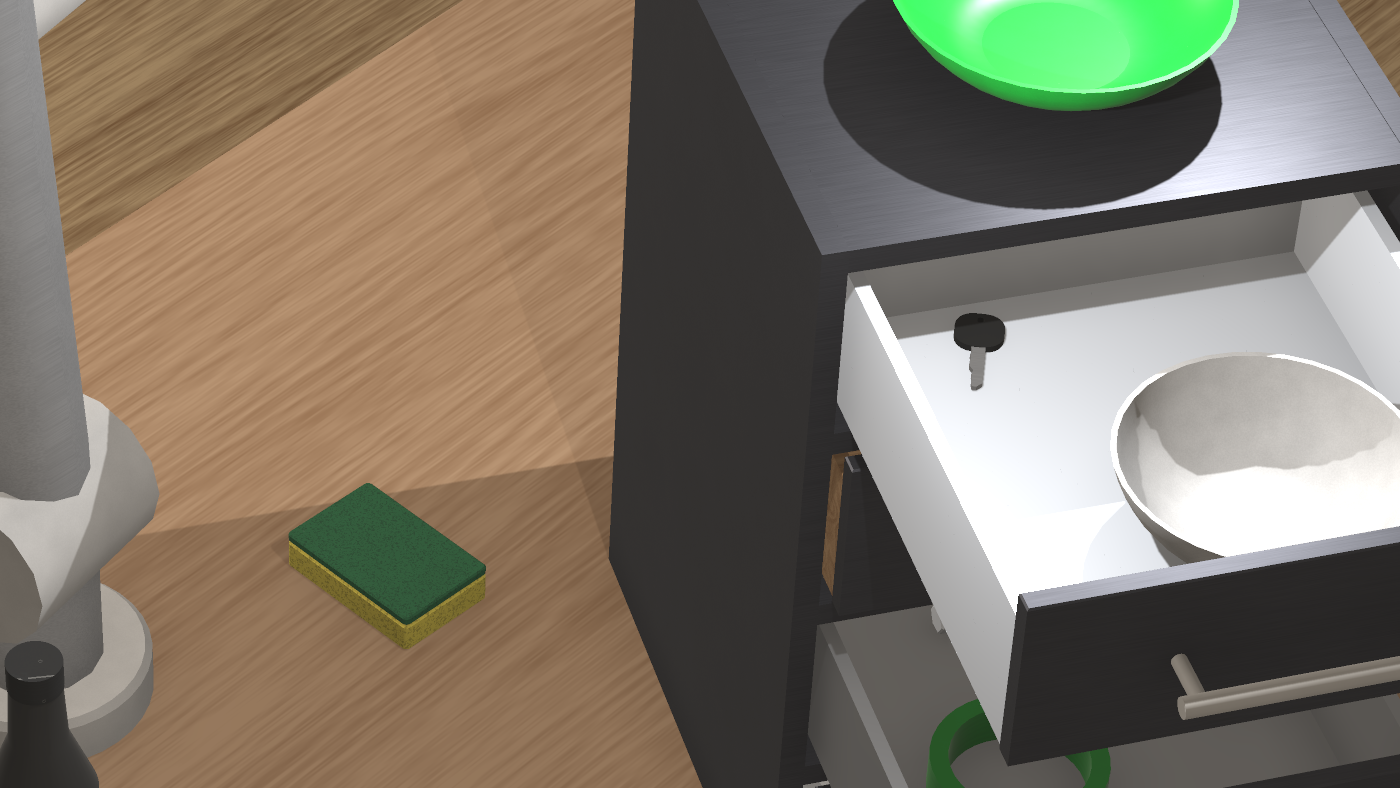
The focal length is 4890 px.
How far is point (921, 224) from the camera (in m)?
2.393
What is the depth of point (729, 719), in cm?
269.7
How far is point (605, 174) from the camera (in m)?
3.195
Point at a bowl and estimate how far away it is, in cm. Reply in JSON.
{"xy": [1256, 455], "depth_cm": 244.1}
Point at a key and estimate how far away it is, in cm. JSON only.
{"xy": [978, 341], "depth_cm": 250.3}
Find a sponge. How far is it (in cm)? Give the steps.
Pixel: (387, 565)
Endpoints: (317, 514), (456, 615)
Apparent span = √((456 − 317)² + (615 − 514)²) = 172 px
True span ≈ 10.7 cm
Distance from the camera = focal length × true span / apparent span = 4890 × 10.7 / 172 = 304.2 cm
